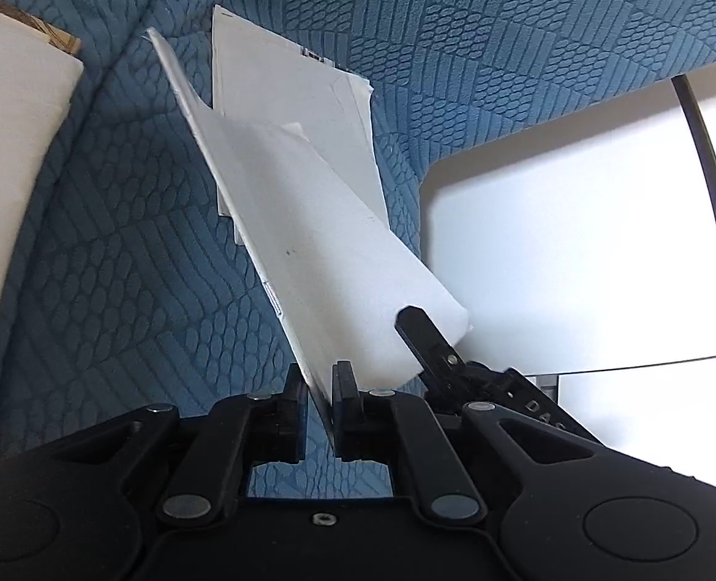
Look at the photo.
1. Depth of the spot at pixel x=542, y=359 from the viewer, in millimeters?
It's about 503 millimeters away.
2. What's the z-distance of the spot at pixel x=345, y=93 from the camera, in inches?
16.2 inches or so.
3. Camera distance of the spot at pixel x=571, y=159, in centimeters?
Roughly 52.5 centimeters from the viewpoint.
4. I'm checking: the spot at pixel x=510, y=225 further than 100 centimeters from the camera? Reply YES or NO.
NO
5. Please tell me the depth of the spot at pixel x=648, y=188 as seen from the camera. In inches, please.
It's 18.1 inches away.
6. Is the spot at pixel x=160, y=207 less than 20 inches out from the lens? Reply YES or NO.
YES
